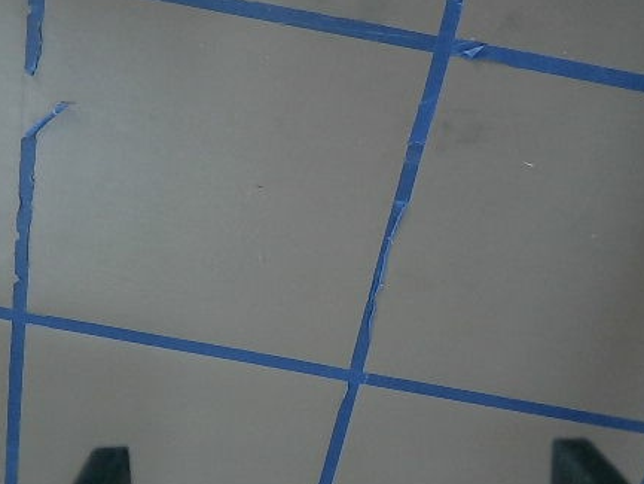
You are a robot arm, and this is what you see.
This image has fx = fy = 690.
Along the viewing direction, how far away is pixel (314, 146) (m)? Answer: 0.434 metres
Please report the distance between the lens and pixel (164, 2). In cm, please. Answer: 39.7 centimetres
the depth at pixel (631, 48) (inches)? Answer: 16.2 inches
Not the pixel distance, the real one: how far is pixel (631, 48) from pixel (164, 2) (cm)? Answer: 27.6 centimetres
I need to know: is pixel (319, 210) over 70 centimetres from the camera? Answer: no
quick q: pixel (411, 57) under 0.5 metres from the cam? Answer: yes
